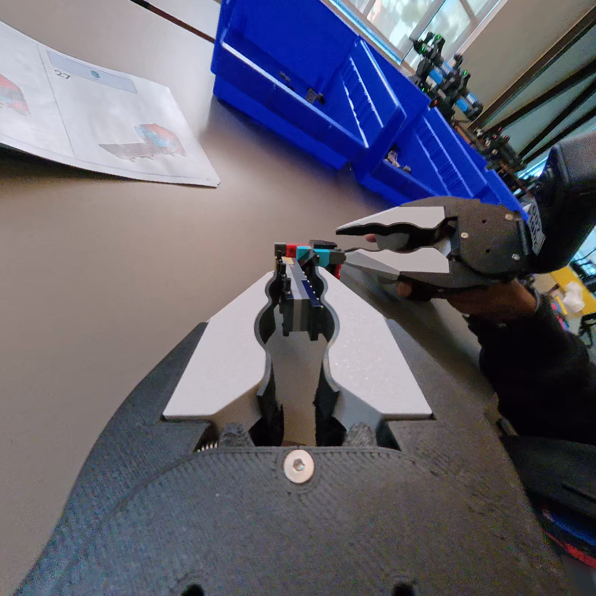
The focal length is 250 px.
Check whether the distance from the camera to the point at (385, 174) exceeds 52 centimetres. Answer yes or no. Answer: no
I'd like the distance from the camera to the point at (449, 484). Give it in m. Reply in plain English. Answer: Along the camera's viewing axis, the point at (449, 484) is 0.048 metres out.
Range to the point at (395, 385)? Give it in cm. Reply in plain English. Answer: The depth of the point at (395, 385) is 7.1 centimetres.
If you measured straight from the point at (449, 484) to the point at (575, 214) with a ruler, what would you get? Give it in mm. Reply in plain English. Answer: The distance separating the point at (449, 484) and the point at (575, 214) is roughly 195 millimetres.
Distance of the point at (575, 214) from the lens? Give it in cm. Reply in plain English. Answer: From the viewpoint of this photo, the point at (575, 214) is 15.3 centimetres away.
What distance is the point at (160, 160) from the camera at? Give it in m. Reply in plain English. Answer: The point at (160, 160) has a depth from the camera of 0.200 metres.
